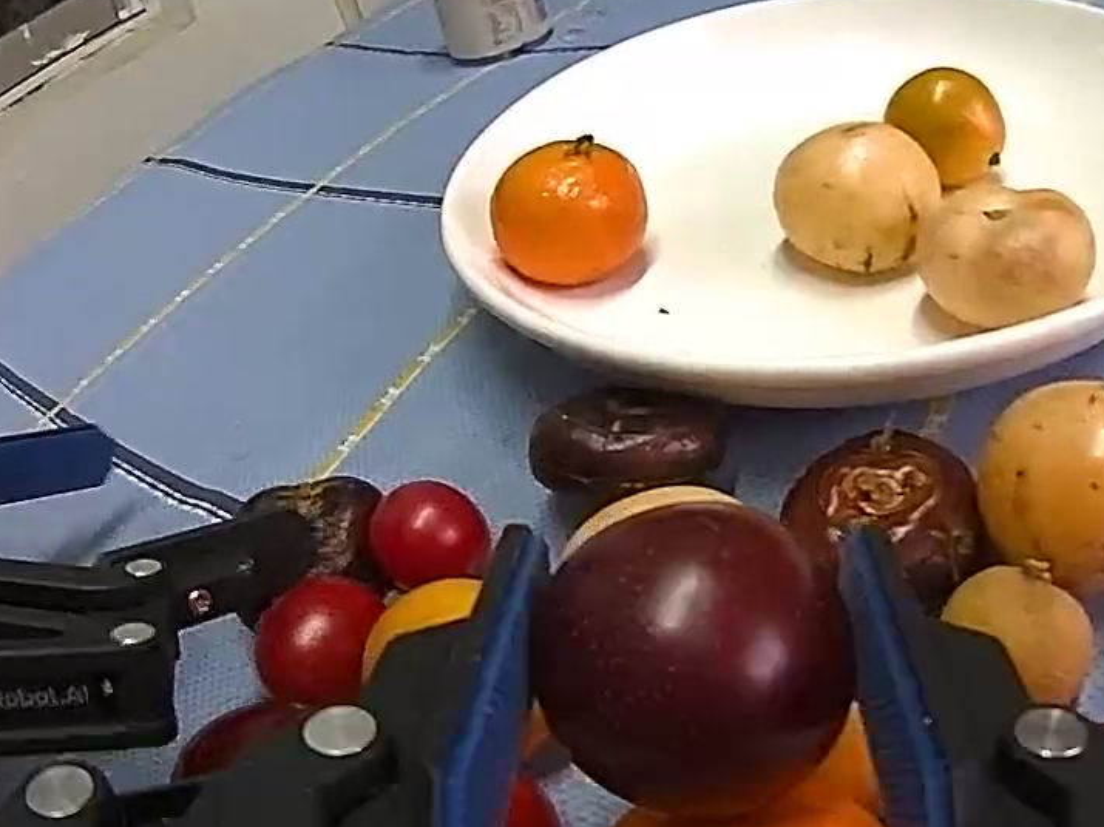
Sorting objects by depth in ascending order, with depth measured from the camera, which comes last, the mandarin at pixel (x=572, y=210) or the dark red plum?
the mandarin
Would the dark red plum lead if the mandarin at pixel (x=572, y=210) and the dark red plum got reeled in toward the camera together?
yes
